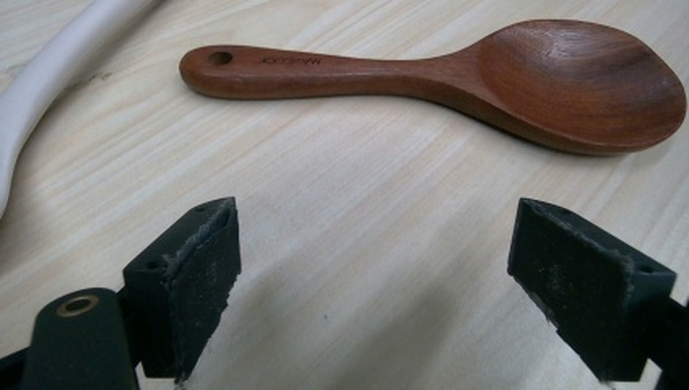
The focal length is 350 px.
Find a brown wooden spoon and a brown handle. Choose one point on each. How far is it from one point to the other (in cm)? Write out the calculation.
Brown wooden spoon: pixel (561, 80), depth ~ 16.7 cm
Brown handle: pixel (233, 72), depth ~ 14.6 cm
Gap across the image ~ 14.9 cm
Depth gap = 16.7 - 14.6 = 2.1 cm
Straight-line distance = sqrt(gap across the image**2 + depth gap**2) = sqrt(14.9**2 + 2.1**2) = 15.0 cm
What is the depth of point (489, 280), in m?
0.125
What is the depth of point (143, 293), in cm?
6.2
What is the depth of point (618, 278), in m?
0.064
